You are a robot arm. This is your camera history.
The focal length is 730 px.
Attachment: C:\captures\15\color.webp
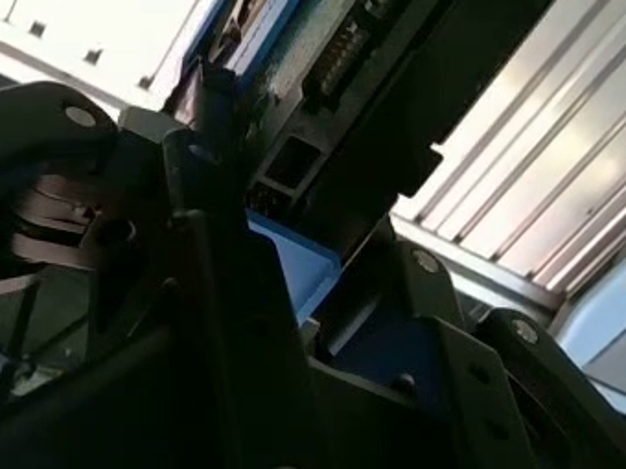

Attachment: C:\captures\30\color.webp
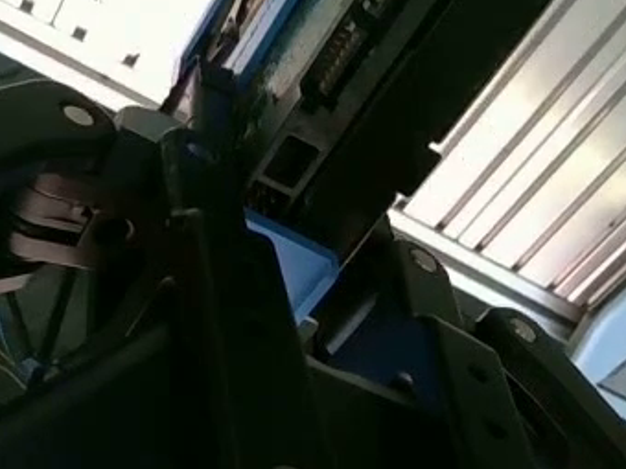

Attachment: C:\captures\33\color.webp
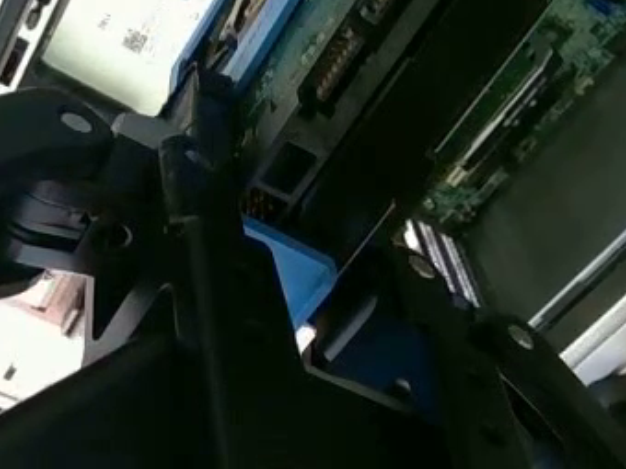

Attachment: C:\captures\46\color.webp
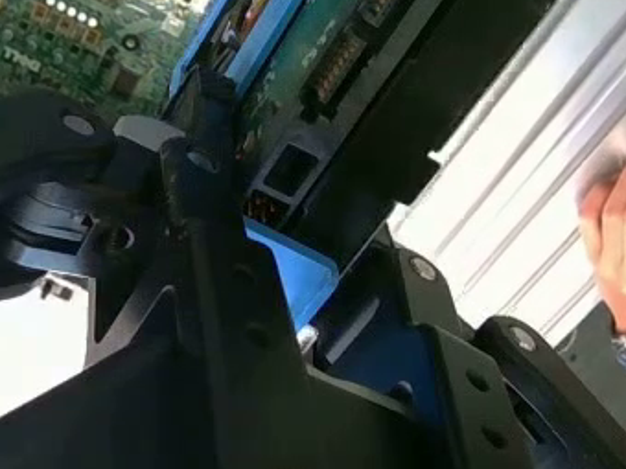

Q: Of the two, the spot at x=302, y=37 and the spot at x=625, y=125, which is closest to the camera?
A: spot at x=302, y=37
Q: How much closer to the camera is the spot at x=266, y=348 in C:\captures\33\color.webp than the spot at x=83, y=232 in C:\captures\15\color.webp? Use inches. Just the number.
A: 1.0
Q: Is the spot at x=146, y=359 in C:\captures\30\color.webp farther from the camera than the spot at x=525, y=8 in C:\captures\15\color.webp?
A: No
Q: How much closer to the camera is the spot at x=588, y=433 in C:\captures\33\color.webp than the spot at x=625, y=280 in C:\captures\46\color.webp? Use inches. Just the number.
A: 16.8
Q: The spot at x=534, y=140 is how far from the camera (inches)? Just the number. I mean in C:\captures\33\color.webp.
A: 21.5
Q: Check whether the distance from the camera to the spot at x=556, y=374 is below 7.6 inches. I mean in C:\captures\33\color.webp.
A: Yes
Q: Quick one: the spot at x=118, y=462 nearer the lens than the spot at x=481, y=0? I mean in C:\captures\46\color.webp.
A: Yes
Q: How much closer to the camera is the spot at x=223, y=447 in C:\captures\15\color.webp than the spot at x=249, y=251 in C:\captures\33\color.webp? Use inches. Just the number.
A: 1.1
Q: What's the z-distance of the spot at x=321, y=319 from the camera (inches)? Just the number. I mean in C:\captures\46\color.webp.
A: 5.3
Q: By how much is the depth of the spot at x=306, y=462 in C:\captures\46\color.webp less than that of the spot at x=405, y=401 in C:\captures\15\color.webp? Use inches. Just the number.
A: 1.1
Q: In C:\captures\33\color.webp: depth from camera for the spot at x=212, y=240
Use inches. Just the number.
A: 3.8
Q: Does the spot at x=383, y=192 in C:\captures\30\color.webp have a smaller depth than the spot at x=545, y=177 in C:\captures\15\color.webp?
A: Yes
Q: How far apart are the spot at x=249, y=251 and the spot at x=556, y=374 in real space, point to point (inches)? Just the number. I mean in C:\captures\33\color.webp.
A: 2.2
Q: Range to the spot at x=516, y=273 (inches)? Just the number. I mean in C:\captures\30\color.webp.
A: 25.2
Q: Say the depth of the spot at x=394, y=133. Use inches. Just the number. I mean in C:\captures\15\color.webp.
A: 4.9
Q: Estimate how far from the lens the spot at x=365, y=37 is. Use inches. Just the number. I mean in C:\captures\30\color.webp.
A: 4.6
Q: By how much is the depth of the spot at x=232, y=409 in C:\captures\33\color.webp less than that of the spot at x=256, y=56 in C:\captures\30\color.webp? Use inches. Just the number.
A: 2.9
